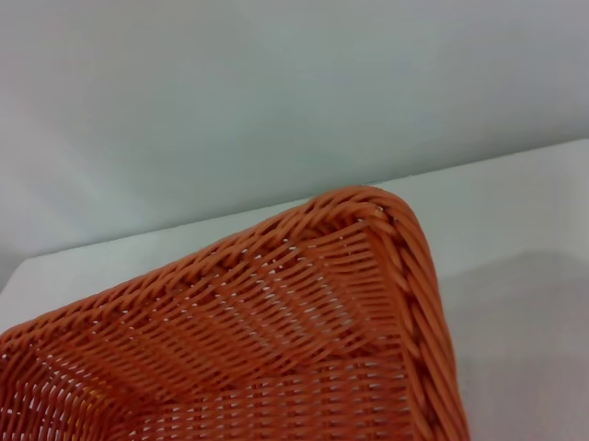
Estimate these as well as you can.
What's the range from the camera to pixel (288, 28)? A rough figure will do. Write numbers in words.
=> Thirty-seven centimetres.
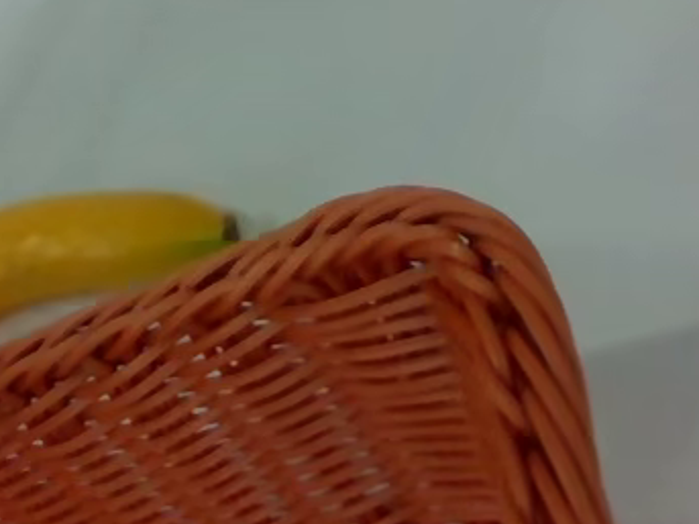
What's the range from the camera to pixel (253, 459)? A rough figure will do. Write numbers in words.
=> Thirty-two centimetres.
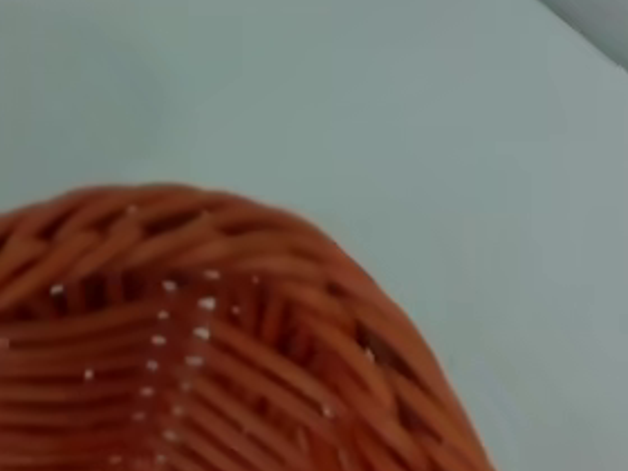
What's the range from the camera to pixel (346, 373)? A rough figure will do. Write numbers in words.
=> Eighteen centimetres.
